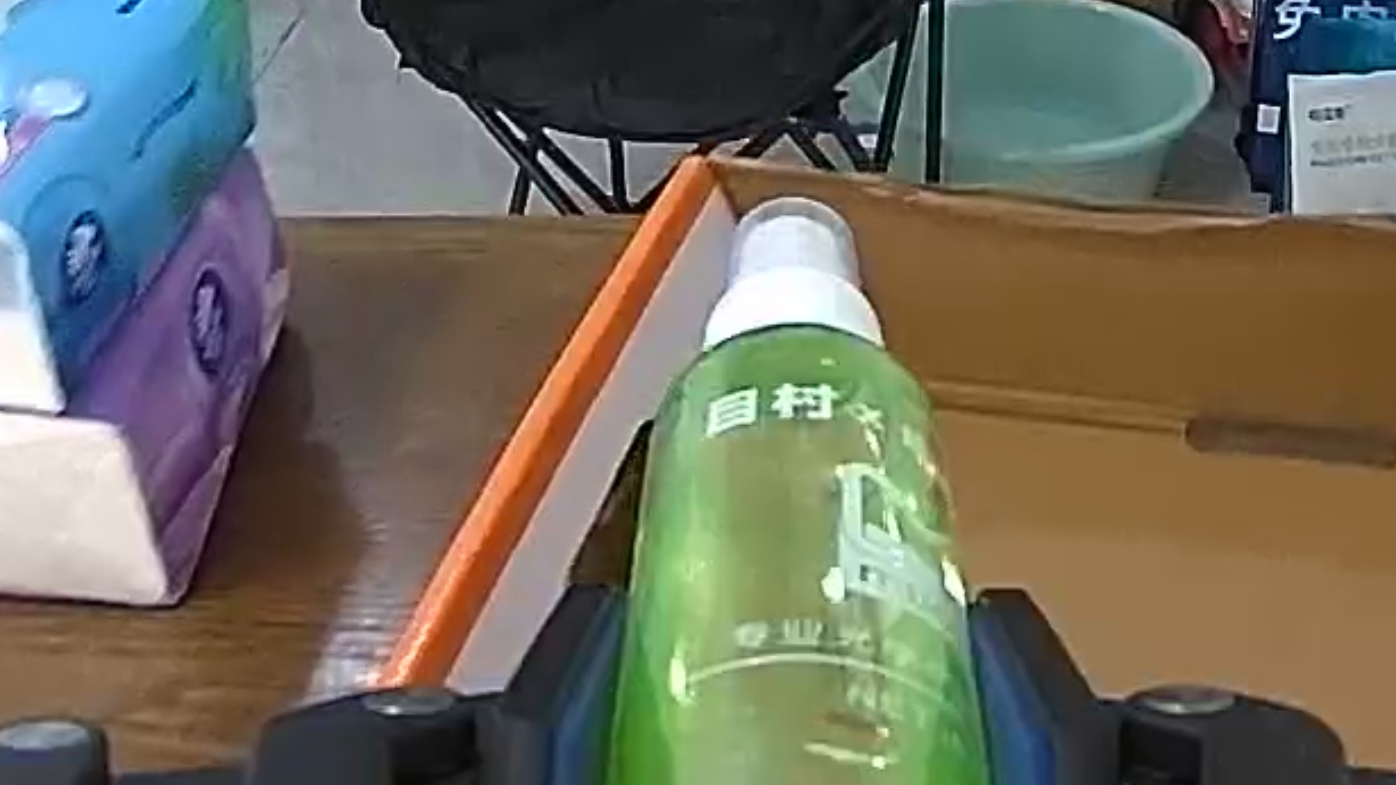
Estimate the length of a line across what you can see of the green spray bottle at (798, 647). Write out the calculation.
Real size ≈ 2.7 cm
Endpoints: (625, 647), (968, 647)
Size in the image = 968 - 625 = 343 px
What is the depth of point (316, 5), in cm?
258.7
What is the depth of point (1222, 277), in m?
0.43
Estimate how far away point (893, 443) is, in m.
0.15
